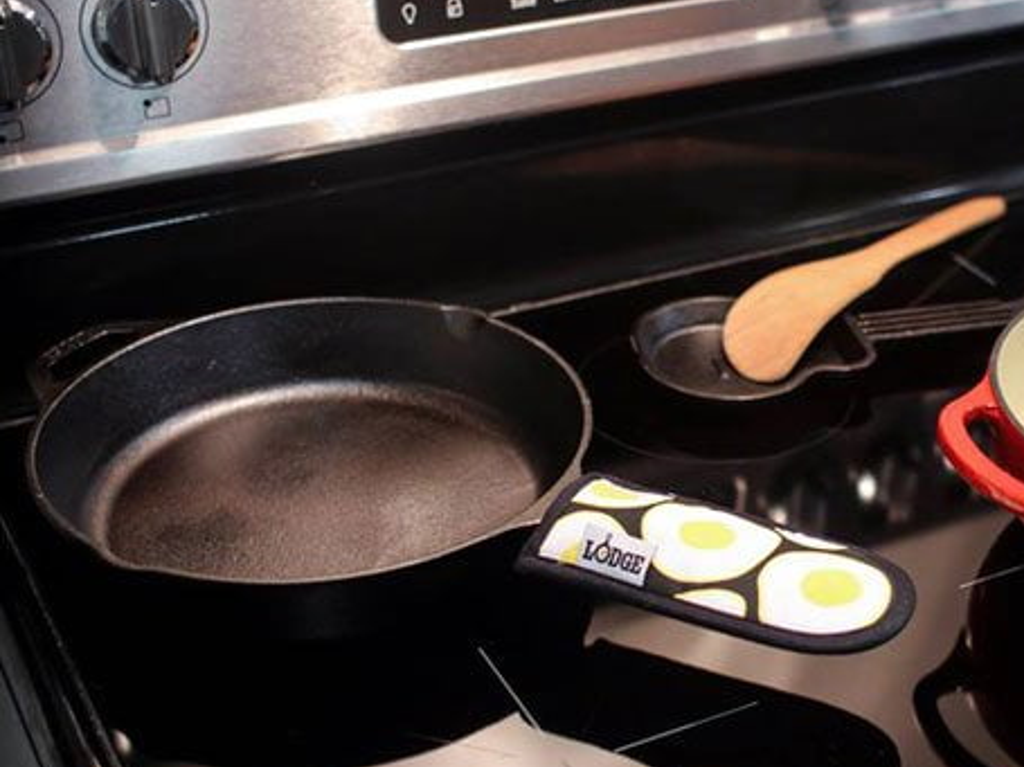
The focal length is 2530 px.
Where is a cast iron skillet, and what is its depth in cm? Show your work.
Pixel: (307, 453)
Edges: (32, 484), (590, 421)
Size in the image = √((590 − 32)² + (484 − 421)²) = 562 px
True size ≈ 28.7 cm
Distance from the camera = focal length × true size ÷ size in the image = 2530 × 28.7 ÷ 562 = 129.2 cm
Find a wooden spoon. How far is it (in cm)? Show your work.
Pixel: (829, 291)
Edges: (725, 354), (1000, 196)
Size in the image = √((1000 − 725)² + (354 − 196)²) = 317 px
True size ≈ 17.7 cm
Distance from the camera = focal length × true size ÷ size in the image = 2530 × 17.7 ÷ 317 = 141.3 cm
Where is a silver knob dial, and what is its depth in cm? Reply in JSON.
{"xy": [147, 30], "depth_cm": 127.6}
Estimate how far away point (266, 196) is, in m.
1.37
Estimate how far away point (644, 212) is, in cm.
149.3
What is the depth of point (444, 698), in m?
1.17
